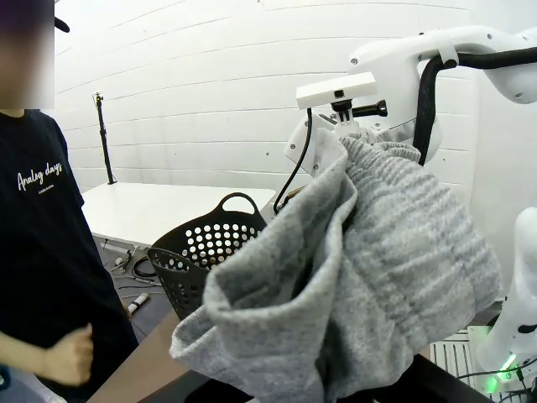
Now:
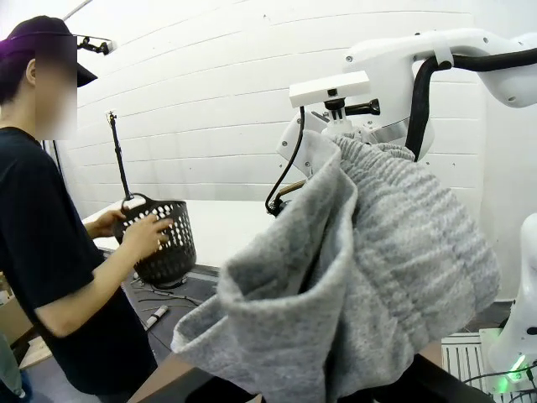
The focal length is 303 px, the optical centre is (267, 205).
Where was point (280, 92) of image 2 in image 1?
[273, 79]
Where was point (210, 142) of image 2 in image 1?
[196, 127]
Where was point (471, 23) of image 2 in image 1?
[468, 19]
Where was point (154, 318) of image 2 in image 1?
[134, 306]
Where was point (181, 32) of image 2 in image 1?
[173, 15]
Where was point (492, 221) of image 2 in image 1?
[481, 218]
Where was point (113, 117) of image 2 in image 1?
[100, 98]
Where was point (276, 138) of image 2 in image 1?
[264, 126]
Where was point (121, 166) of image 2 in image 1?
[105, 149]
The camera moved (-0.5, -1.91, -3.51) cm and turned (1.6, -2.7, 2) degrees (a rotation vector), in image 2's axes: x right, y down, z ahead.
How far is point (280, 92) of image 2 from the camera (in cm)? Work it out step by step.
In image 1: (273, 79)
Lens distortion: too large to triangulate
Depth by eye ≈ 176.1 cm
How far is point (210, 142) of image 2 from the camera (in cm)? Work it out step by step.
In image 1: (196, 127)
Lens distortion: small
With the camera's turn undone = (196, 127) rotated by (-1.6, 2.7, -2) degrees = (209, 139)
Parallax in y = 139 - 142 = -3 px, too small to triangulate
Depth by eye ≈ 201.8 cm
